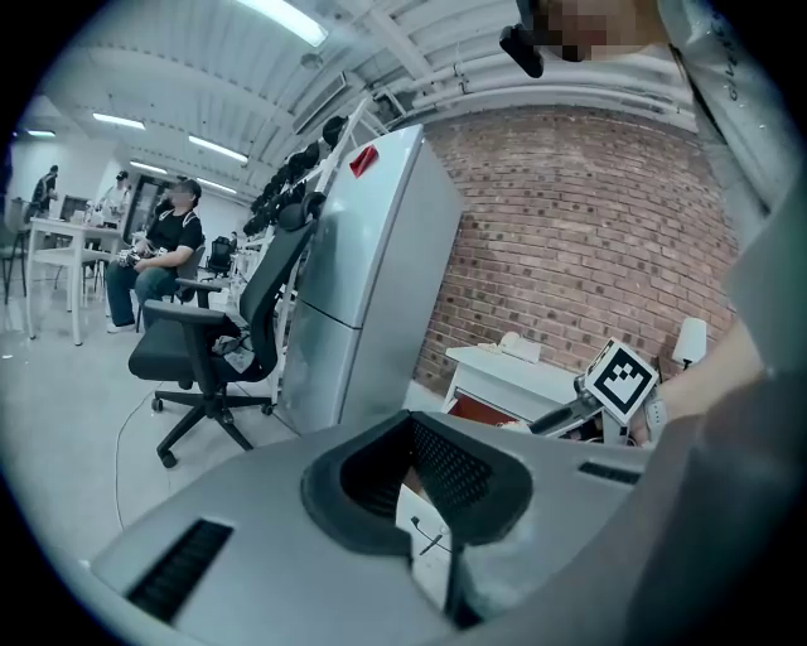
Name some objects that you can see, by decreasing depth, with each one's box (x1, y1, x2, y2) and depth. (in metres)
1. red packet: [349, 145, 378, 178], 0.669 m
2. silver refrigerator: [276, 125, 462, 433], 0.621 m
3. white cloth: [212, 331, 255, 373], 0.533 m
4. white table: [443, 347, 576, 424], 0.360 m

